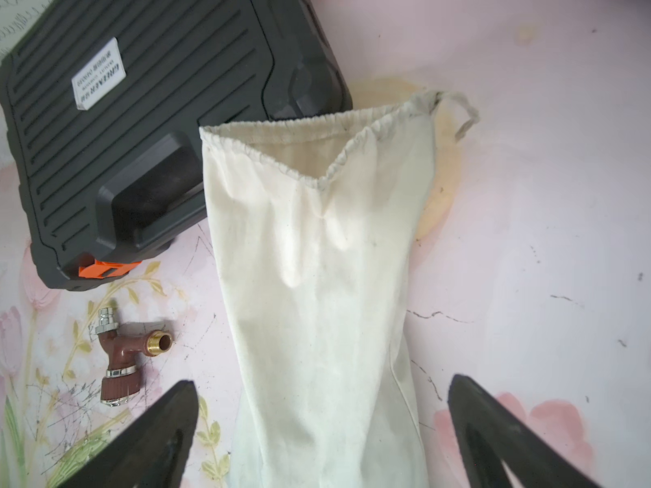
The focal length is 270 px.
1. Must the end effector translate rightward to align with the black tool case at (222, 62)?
no
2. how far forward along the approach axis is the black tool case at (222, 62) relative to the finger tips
0.185 metres
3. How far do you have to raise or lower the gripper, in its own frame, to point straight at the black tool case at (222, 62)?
up 0.107 metres
